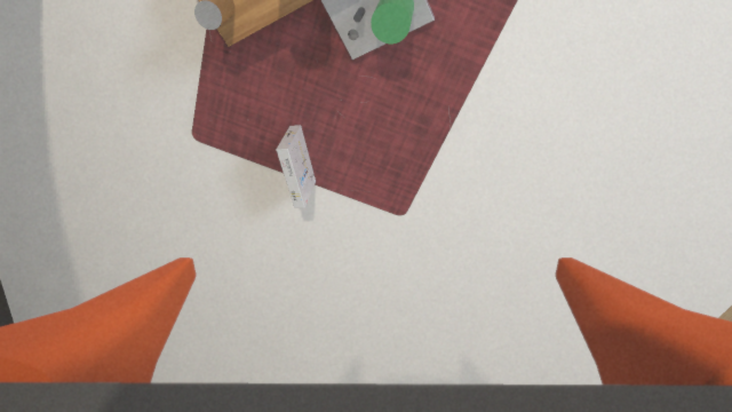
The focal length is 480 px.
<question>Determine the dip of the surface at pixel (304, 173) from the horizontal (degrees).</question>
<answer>90</answer>
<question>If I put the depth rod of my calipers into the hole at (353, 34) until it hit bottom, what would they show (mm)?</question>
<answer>9</answer>
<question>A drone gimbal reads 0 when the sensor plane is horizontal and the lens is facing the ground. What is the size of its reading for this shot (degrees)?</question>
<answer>37</answer>
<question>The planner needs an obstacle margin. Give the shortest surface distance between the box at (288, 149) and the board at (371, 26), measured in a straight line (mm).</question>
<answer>97</answer>
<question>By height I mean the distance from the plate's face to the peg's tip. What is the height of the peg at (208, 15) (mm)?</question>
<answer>31</answer>
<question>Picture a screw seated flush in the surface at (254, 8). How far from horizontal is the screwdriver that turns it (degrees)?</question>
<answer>90</answer>
